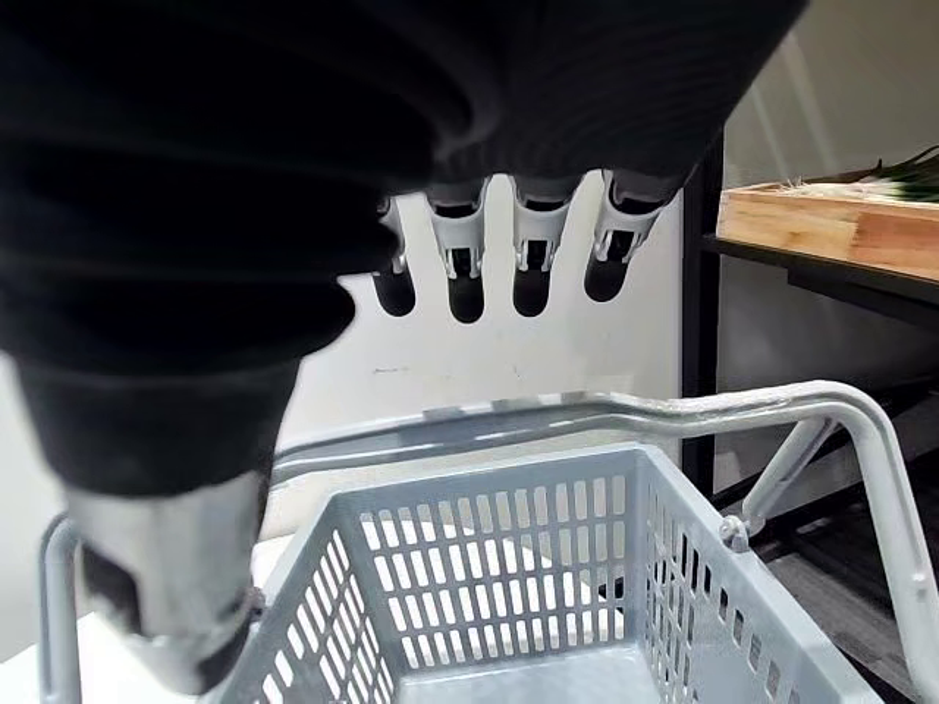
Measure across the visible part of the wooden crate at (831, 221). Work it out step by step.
Physical size ≈ 7.4 cm
Opposite edges: (827, 258), (835, 198)
Size in the image = sqrt((835 - 827)^2 + (258 - 198)^2) = 61 px
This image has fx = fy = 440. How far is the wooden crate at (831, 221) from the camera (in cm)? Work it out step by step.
Distance from the camera = focal length * physical size / size in the image = 440 * 7.4 / 61 = 53.4 cm
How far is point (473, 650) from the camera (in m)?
0.406
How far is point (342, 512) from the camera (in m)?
0.353
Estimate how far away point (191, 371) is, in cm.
5.7
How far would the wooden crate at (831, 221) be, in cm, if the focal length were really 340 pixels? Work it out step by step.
Distance from the camera = focal length * physical size / size in the image = 340 * 7.4 / 61 = 41.2 cm
